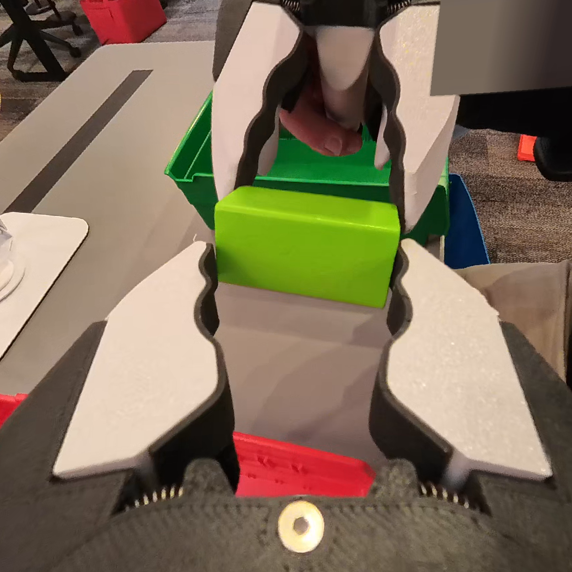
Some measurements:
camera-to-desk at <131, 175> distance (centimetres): 56.1
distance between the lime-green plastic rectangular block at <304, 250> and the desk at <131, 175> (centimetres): 52.4
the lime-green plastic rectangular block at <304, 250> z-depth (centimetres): 12.1
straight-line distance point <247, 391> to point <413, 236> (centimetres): 23.5
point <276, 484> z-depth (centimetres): 30.3
